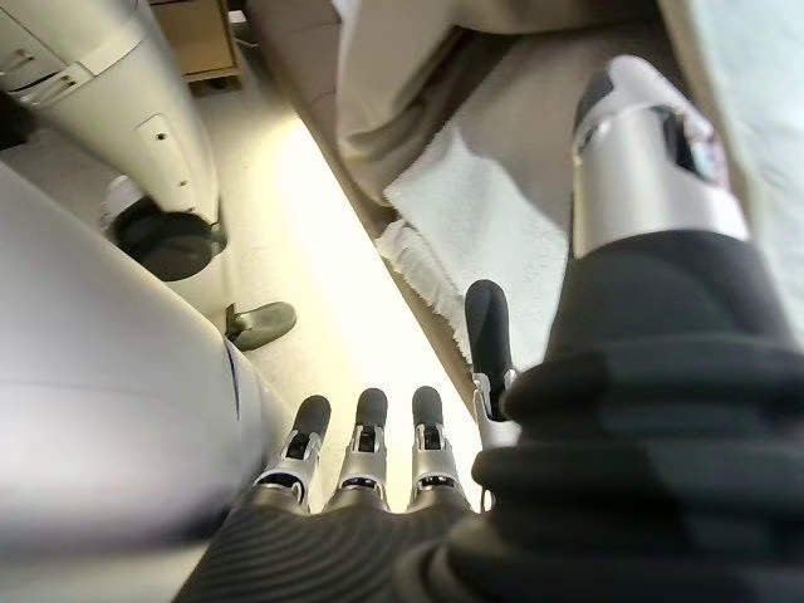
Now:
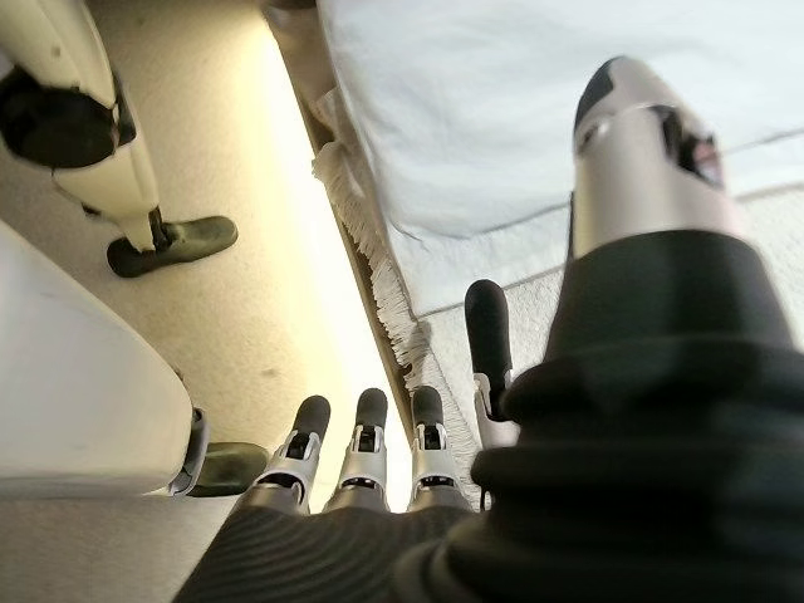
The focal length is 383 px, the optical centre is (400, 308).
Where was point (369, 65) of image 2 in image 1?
[435, 166]
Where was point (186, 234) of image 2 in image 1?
[252, 322]
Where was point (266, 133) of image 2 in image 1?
[311, 224]
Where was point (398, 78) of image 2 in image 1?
[465, 174]
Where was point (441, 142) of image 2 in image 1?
[512, 222]
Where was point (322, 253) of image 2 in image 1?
[378, 324]
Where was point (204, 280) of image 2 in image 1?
[272, 365]
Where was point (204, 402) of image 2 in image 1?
hidden
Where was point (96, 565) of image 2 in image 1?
out of view
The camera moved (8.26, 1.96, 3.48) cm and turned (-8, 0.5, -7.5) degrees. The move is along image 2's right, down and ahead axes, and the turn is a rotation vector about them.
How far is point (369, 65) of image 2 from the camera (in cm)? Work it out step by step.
Match in image 1: (435, 166)
Lens distortion: small
Corrected for the turn = (435, 166) rotated by (8, -0.5, 7.5) degrees = (457, 108)
Disparity in x = 457 - 369 = 88 px
Pixels from centre = 457 - 400 = 57 px
Depth = (focal length * move right - pixels from centre * move ahead) / disparity = (383 * 8.26 - 57 * 3.48) / 88 = (3163.58 - 198.36) / 88 = 2965.22 / 88 = 33.7 cm
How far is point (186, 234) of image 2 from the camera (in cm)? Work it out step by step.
Match in image 1: (252, 322)
Lens distortion: small
Corrected for the turn = (252, 322) rotated by (8, -0.5, 7.5) degrees = (250, 249)
Disparity in x = 250 - 186 = 64 px
Pixels from centre = 250 - 400 = -150 px
Depth = (focal length * move right - pixels from centre * move ahead) / disparity = (383 * 8.26 - (-150) * 3.48) / 64 = (3163.58 - (-522)) / 64 = 3685.58 / 64 = 57.6 cm
